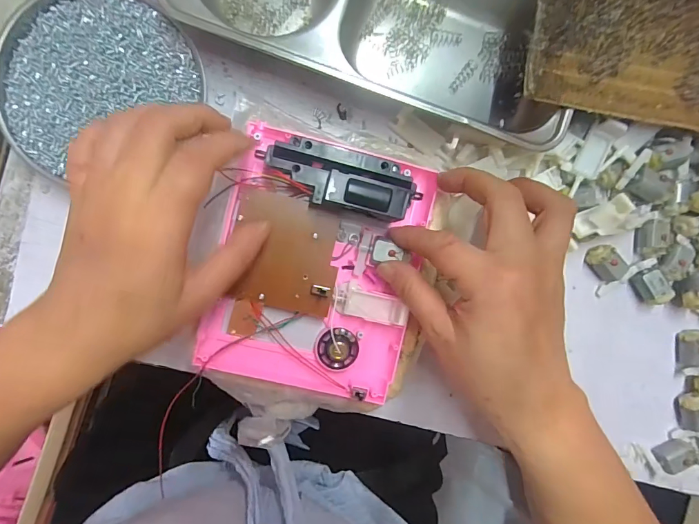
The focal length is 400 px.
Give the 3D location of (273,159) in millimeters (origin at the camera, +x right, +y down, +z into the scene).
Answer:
(-48, -63, 241)

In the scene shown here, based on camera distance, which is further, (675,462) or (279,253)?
(675,462)

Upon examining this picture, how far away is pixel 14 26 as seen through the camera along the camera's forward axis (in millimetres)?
248

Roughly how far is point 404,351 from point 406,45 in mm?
223

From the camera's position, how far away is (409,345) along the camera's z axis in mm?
272

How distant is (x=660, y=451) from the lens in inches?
13.31

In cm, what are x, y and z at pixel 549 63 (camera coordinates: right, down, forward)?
(13.0, -13.1, 26.9)

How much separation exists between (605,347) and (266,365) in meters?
0.277

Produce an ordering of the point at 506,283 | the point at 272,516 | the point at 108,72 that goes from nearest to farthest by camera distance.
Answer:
1. the point at 506,283
2. the point at 272,516
3. the point at 108,72

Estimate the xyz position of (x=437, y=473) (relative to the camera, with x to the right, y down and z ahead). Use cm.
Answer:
(9.5, 23.3, 44.3)

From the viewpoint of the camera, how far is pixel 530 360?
211mm

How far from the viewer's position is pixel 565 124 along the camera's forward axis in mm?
280

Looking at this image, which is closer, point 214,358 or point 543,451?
point 543,451

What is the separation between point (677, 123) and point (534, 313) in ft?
0.654

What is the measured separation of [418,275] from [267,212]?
0.347ft

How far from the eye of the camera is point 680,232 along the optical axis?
32.9cm

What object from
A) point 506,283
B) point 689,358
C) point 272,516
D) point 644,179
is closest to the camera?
point 506,283

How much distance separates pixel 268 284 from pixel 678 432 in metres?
0.356

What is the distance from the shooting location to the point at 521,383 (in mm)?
210

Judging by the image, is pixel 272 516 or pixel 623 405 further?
pixel 623 405

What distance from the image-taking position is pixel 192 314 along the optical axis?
0.702ft

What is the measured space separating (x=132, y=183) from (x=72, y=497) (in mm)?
365

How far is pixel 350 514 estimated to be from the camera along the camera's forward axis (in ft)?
1.057
